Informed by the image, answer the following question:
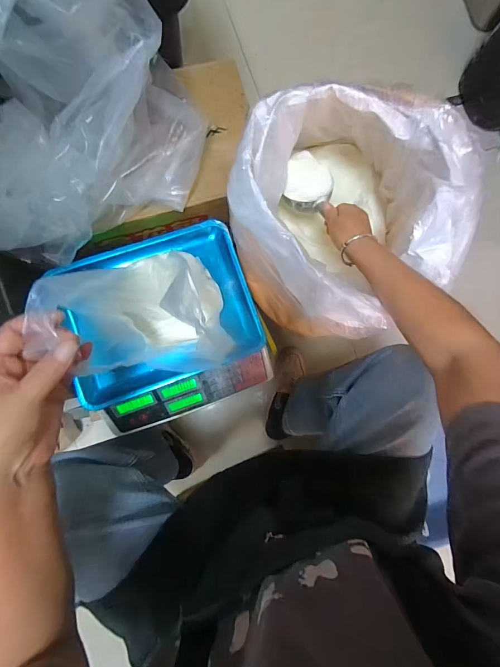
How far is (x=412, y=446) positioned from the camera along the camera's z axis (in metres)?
0.477

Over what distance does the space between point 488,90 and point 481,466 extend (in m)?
1.142

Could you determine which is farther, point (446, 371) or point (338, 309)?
point (338, 309)

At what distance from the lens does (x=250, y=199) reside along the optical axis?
0.414m

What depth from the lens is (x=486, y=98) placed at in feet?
2.994

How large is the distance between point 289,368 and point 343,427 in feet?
1.022

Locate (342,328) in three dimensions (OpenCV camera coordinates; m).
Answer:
(0.134, -0.007, 0.464)

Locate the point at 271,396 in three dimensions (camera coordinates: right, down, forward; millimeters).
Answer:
(58, 172, 871)

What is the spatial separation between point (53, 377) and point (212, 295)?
250mm

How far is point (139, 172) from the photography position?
43.4cm

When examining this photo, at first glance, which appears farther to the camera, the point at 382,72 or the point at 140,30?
the point at 382,72

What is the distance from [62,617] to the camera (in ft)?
0.977

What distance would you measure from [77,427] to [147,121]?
2.352 feet

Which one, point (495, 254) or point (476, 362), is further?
point (495, 254)

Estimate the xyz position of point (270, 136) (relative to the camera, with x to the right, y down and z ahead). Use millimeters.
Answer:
(29, -270, 441)

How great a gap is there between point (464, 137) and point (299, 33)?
0.997 m

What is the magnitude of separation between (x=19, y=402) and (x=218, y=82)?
508 mm

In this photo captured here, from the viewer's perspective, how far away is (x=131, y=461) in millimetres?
511

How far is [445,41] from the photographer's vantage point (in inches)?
39.36

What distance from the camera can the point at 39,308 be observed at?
250mm

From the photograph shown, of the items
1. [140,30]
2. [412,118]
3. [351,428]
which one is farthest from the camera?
[351,428]

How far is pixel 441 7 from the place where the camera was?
37.89 inches

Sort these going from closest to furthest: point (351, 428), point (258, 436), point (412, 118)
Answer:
point (412, 118)
point (351, 428)
point (258, 436)
